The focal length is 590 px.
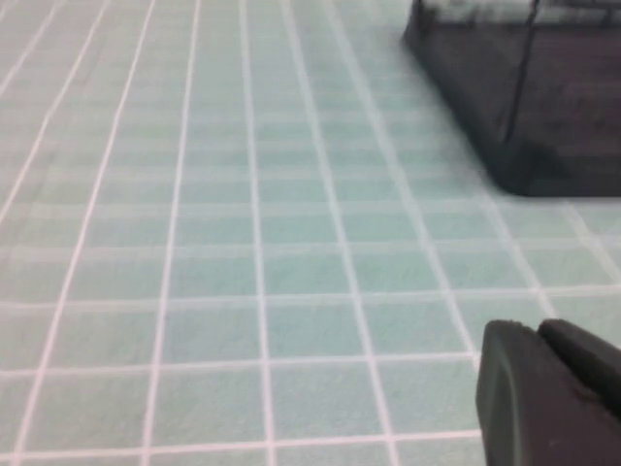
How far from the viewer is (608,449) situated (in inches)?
2.63

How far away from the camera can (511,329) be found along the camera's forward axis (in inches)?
4.24

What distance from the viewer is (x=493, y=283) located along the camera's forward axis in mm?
325

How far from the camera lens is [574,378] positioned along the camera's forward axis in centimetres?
9.0

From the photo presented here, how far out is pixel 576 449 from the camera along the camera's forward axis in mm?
67

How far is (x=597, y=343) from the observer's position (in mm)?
102

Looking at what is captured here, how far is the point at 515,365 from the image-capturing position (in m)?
0.093

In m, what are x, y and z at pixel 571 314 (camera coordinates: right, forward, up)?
(0.138, 0.305, -0.038)

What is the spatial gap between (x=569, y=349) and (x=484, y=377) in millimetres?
21

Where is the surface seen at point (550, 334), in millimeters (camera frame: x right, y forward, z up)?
(44, 105, -17)

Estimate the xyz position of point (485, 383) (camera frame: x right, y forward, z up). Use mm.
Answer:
(35, 116, -28)

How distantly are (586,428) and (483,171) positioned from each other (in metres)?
0.360

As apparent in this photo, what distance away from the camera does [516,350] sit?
0.098m

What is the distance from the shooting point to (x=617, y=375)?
0.089 meters
